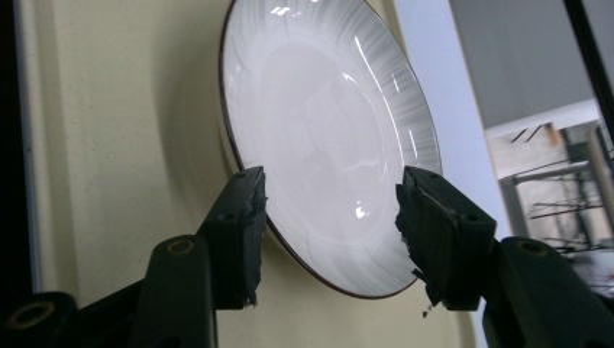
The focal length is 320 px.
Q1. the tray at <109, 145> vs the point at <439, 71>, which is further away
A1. the point at <439, 71>

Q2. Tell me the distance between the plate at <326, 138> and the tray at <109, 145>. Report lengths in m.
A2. 0.116 metres

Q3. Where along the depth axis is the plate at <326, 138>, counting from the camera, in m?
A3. 0.193 metres

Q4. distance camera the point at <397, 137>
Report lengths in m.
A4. 0.235 metres

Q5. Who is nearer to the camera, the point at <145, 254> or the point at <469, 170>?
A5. the point at <145, 254>

